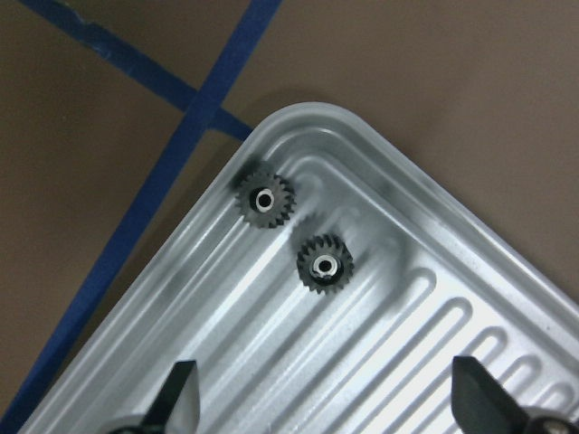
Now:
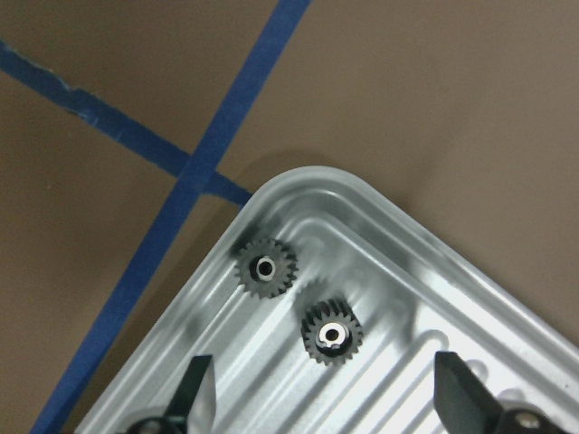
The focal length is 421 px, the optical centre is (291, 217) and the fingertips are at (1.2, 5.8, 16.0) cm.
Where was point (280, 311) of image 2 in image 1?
[278, 243]
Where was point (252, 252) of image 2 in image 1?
[253, 184]
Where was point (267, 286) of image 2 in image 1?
[265, 216]
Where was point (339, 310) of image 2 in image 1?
[333, 243]
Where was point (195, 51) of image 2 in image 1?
out of view
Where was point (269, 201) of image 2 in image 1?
[269, 136]
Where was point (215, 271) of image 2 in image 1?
[216, 204]
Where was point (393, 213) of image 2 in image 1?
[392, 155]
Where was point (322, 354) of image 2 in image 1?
[314, 282]
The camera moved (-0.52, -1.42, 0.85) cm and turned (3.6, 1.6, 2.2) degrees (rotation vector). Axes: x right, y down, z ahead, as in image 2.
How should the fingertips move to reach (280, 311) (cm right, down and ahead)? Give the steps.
Same point in image 1: (278, 243)
Lens distortion: small
Without the rotation = (278, 243) rotated by (-3.6, -1.6, -2.2) degrees = (268, 270)
Parallax in y = 270 - 311 = -41 px
Pixels from centre = 270 - 217 = 53 px
Depth = (focal length * move down - pixels from centre * move ahead) / parallax = (421 * (-1.42) - 53 * 0.85) / (-41) = (-597.82 - 45.05) / (-41) = -642.87 / (-41) = 15.7 cm
Right of the camera = (x - centre x) * depth / focal length = (280 - 291) * 15.7 / 421 = -0.4 cm
Down from the camera = (y - centre y) * depth / focal length = (311 - 217) * 15.7 / 421 = 3.5 cm
Offset = (right, down, depth) - fingertips = (-0.4, 3.5, 15.7) - (1.2, 5.8, 16.0) = (-1.6, -2.3, -0.3) cm
Would closing now pinch that exact spot? no
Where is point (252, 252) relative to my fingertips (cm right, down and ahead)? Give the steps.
Same point in image 1: (253, 184)
Lens distortion: small
Without the rotation = (253, 184) rotated by (-3.6, -1.6, -2.2) degrees = (241, 212)
Parallax in y = 212 - 252 = -40 px
Pixels from centre = 212 - 217 = -5 px
Depth = (focal length * move down - pixels from centre * move ahead) / parallax = (421 * (-1.42) - (-5) * 0.85) / (-40) = (-597.82 - (-4.25)) / (-40) = -593.57 / (-40) = 14.8 cm
Right of the camera = (x - centre x) * depth / focal length = (252 - 291) * 14.8 / 421 = -1.4 cm
Down from the camera = (y - centre y) * depth / focal length = (252 - 217) * 14.8 / 421 = 1.2 cm
Offset = (right, down, depth) - fingertips = (-1.4, 1.2, 14.8) - (1.2, 5.8, 16.0) = (-2.6, -4.6, -1.2) cm
Would closing now pinch that exact spot? no
